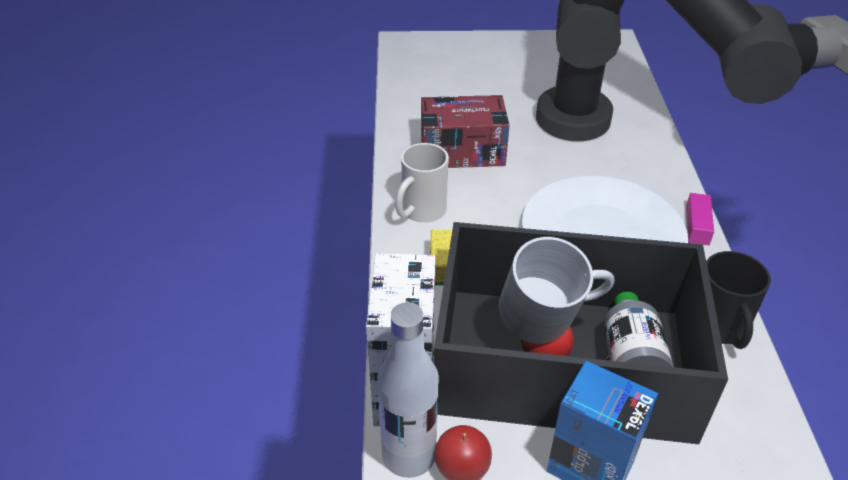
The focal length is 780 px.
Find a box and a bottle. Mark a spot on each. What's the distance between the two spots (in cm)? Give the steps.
Box: at (599, 426), depth ≈ 74.8 cm
Bottle: at (408, 396), depth ≈ 74.3 cm
Difference in the image plane ≈ 18.5 cm
Depth difference = 74.8 − 74.3 = 0.5 cm
Straight-line distance = √(difference in the image plane² + depth difference²) = √(18.5² + 0.5²) = 18.5 cm
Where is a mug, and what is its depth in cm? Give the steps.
Location: (549, 283)
Opposite edges: (507, 326), (581, 252)
Size in the image = √((581 − 507)² + (326 − 252)²) = 105 px
Real size ≈ 11.9 cm
Distance from the camera = focal length × real size / size in the image = 780 × 11.9 / 105 = 88.4 cm
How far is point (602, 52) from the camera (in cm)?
117.8
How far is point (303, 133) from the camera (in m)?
2.508
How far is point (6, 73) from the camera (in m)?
2.764
